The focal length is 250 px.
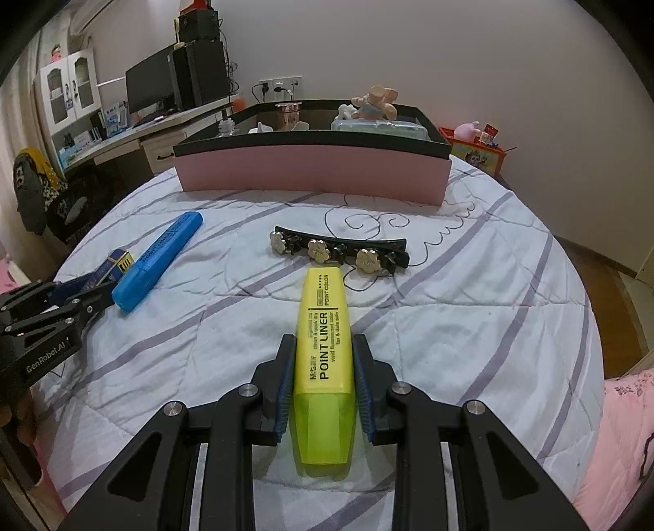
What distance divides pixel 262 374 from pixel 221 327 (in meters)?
0.052

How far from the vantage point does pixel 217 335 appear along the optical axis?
0.404ft

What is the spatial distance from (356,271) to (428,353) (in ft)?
0.213

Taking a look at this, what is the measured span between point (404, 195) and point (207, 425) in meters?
0.214

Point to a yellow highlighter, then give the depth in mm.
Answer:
(324,343), 106 mm

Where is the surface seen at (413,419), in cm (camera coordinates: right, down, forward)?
(2.6, 4.0, 6.1)

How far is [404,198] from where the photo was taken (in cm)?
20.6

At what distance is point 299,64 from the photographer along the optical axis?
92.7 centimetres

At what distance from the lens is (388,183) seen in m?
0.200

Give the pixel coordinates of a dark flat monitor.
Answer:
(149, 88)

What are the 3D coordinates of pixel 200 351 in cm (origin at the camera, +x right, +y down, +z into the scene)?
(-6.3, 3.7, 11.6)

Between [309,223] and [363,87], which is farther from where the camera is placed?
[363,87]

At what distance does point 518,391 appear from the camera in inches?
3.45

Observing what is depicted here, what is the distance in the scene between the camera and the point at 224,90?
0.982 m

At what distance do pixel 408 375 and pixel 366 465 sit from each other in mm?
45

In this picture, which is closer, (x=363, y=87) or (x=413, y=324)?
(x=413, y=324)

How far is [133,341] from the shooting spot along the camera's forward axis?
0.117 metres

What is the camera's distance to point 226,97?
1014 millimetres

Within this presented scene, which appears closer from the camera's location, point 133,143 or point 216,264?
point 216,264

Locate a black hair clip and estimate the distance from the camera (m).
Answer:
(339, 247), 0.150 m
